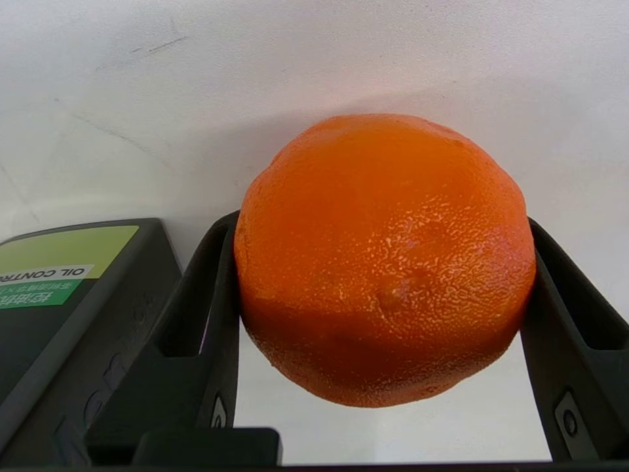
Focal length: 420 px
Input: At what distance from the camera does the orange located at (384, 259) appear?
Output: approximately 79 mm
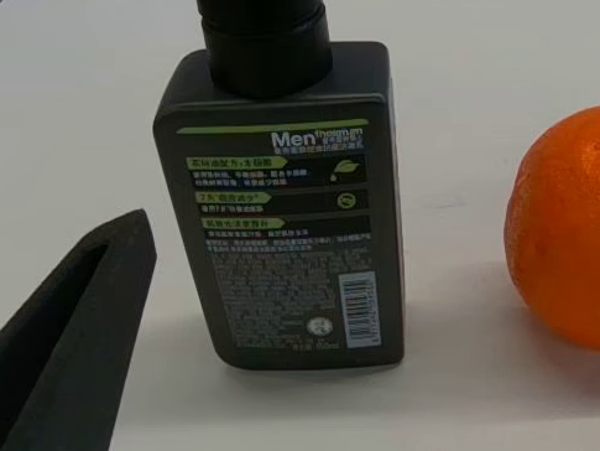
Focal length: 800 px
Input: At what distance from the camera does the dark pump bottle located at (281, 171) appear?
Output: approximately 221 mm
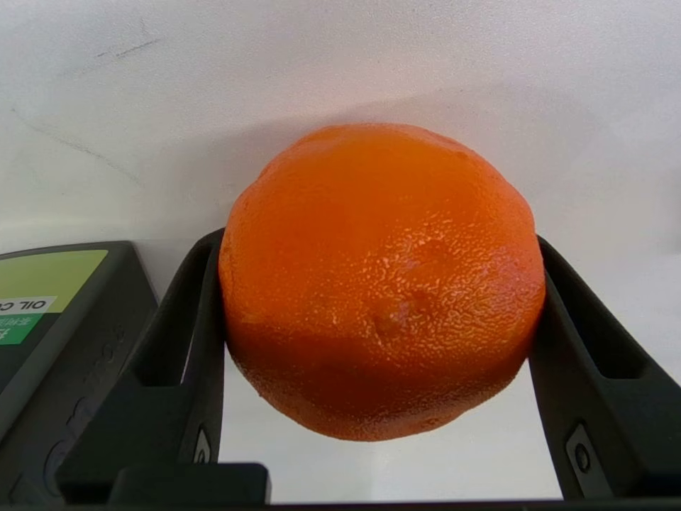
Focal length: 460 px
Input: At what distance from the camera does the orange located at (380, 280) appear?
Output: approximately 79 mm
